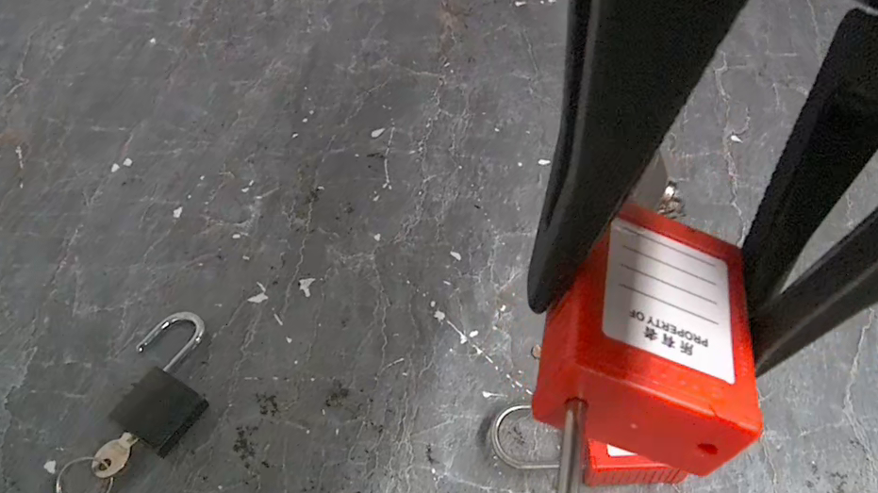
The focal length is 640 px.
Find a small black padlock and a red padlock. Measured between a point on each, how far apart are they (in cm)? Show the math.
Small black padlock: at (165, 404), depth ≈ 28.4 cm
Red padlock: at (649, 341), depth ≈ 11.6 cm
Gap in the image plane ≈ 18.1 cm
Depth gap = 28.4 - 11.6 = 16.8 cm
Straight-line distance = √(gap in the image plane² + depth gap²) = √(18.1² + 16.8²) = 24.7 cm
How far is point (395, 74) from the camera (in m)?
0.42
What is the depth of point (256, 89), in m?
0.41
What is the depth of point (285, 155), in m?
0.38
